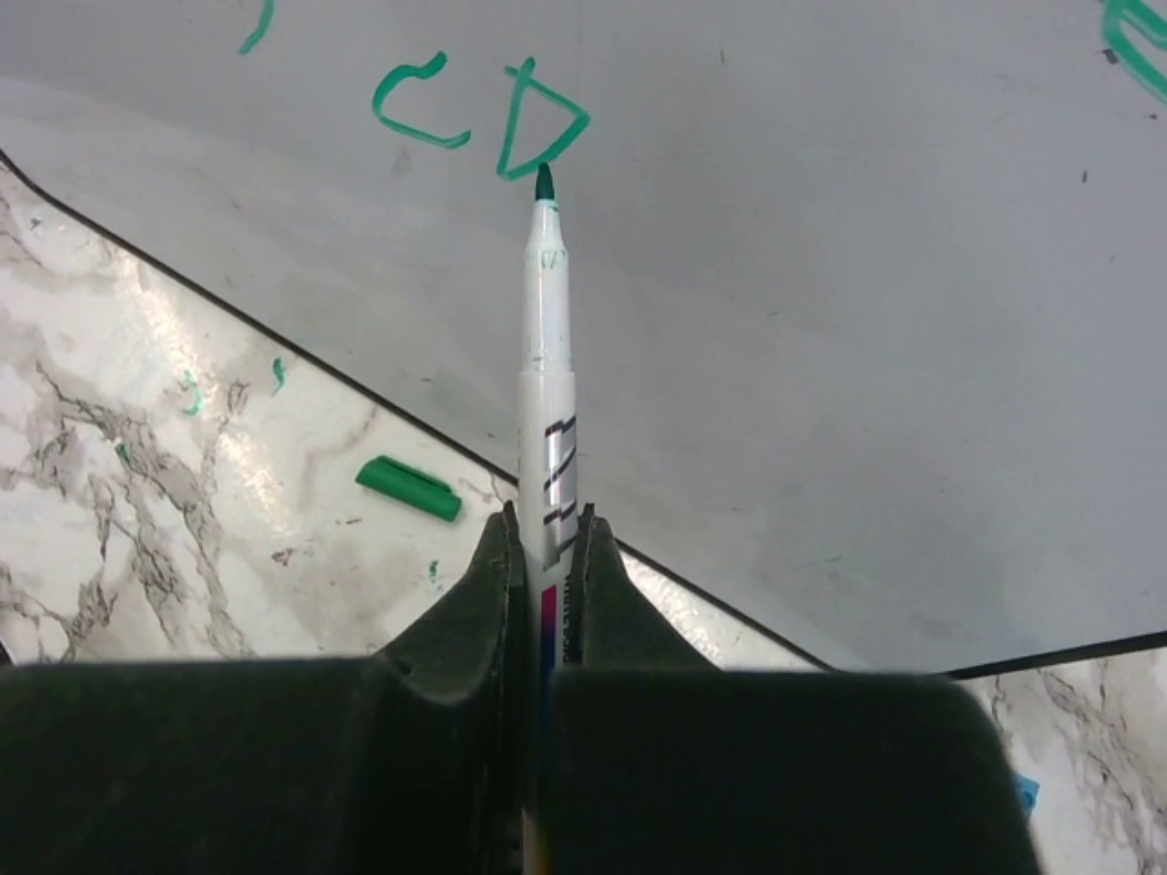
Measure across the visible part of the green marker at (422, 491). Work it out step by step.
Real span ≈ 4.2 cm
Endpoints: (363, 466), (460, 507)
Span in pixels = sqrt((460 - 363)^2 + (507 - 466)^2) = 105 px
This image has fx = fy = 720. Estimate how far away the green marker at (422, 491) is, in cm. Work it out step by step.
Depth = focal length * real span / span in pixels = 720 * 4.2 / 105 = 28.8 cm
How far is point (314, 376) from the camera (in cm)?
29.8
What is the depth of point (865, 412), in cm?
17.8
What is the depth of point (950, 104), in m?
0.114
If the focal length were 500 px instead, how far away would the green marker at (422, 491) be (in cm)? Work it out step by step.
Depth = focal length * real span / span in pixels = 500 * 4.2 / 105 = 20.0 cm
